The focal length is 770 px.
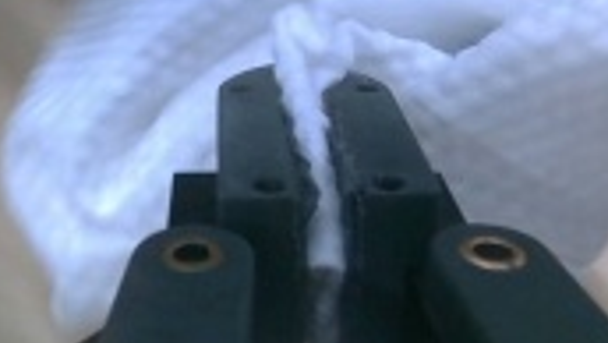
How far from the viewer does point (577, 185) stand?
10.2 cm

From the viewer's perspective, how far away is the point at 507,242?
7.0cm

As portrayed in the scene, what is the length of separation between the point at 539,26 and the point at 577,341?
44 millimetres

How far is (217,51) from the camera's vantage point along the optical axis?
0.137 metres

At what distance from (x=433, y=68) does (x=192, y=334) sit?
51 millimetres

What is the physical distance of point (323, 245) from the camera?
0.080 meters

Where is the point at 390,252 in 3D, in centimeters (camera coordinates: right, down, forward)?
(0.8, 0.7, 7.4)

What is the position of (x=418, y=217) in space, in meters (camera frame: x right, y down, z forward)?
(0.010, 0.004, 0.073)

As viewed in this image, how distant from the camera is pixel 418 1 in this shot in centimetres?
10.3

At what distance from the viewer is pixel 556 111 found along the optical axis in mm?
94

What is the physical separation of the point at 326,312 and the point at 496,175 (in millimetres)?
33

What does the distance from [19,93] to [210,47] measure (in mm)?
68

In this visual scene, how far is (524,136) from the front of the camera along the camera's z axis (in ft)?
0.320

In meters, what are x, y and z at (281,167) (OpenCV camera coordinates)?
(-0.002, -0.001, 0.077)

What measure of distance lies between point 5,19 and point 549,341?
173mm

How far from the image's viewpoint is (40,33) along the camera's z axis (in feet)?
0.617

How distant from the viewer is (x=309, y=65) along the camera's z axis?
95 millimetres
